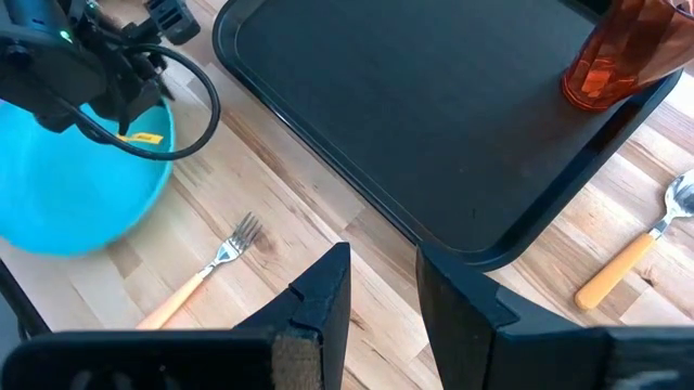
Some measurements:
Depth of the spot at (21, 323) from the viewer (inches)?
16.6 in
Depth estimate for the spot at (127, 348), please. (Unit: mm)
34 mm
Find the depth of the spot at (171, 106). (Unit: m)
0.452 m
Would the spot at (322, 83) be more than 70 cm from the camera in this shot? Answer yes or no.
No
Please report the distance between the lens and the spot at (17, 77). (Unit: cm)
22.8 cm
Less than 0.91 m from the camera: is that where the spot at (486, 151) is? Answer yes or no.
Yes
